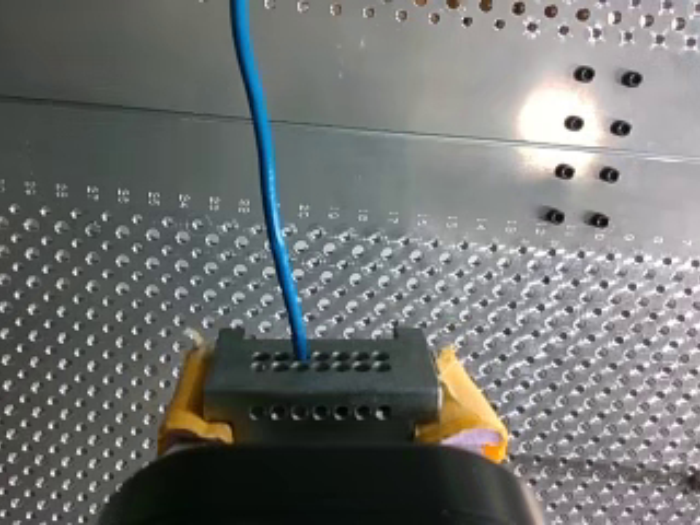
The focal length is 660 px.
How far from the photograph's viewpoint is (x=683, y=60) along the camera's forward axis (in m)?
0.428

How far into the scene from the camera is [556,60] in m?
0.423

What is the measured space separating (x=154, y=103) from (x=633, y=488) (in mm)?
450

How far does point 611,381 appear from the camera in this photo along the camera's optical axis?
490 mm

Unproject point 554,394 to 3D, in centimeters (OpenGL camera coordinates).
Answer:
(14.9, -9.7, -49.0)

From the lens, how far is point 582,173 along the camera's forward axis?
44.5 cm

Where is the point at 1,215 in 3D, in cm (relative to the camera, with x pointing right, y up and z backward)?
(-23.2, 3.1, -42.7)

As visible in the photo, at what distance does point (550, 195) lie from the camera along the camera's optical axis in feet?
1.468

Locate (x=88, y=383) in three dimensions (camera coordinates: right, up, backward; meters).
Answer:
(-0.189, -0.088, -0.464)

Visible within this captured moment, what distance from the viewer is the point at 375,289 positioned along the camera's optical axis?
0.458 m

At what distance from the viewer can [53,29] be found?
1.306 ft

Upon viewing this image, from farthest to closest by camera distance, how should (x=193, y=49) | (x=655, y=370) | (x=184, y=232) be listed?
(x=655, y=370) > (x=184, y=232) > (x=193, y=49)

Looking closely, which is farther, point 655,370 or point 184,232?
point 655,370

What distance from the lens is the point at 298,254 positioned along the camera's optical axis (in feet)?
1.470

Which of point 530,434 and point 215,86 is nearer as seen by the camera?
point 215,86

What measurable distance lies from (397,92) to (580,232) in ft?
0.514

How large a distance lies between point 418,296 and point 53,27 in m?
0.291

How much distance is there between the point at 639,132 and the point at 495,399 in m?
0.206

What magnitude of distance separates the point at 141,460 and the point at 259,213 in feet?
0.693

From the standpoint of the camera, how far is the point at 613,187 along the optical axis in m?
0.448

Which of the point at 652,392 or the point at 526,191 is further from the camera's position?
the point at 652,392

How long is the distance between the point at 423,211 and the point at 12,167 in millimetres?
271

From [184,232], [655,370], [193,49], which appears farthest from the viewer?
[655,370]
